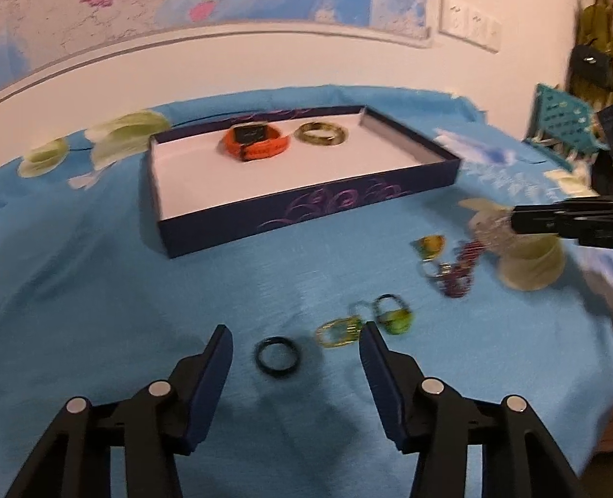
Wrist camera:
(1) Which is the closer of the two, the spot at (266, 310) or the spot at (237, 396)? Reply in plain English.
Solution: Looking at the spot at (266, 310) and the spot at (237, 396), the camera sits closer to the spot at (237, 396).
(2) Is it the spot at (395, 456) or the spot at (131, 309) that's closer to the camera? Reply in plain English.
Solution: Between the spot at (395, 456) and the spot at (131, 309), the one closer to the camera is the spot at (395, 456).
(3) If you stretched a string from the spot at (266, 310) straight to the spot at (487, 57), how long would it be, in cm? Reply in plain English.
Solution: The vector from the spot at (266, 310) to the spot at (487, 57) has a length of 79.5 cm.
(4) Which sits in front relative to the camera, the spot at (379, 3) or the spot at (487, 57)? Reply in plain English.
Solution: In the depth comparison of the spot at (379, 3) and the spot at (487, 57), the closer one is the spot at (379, 3).
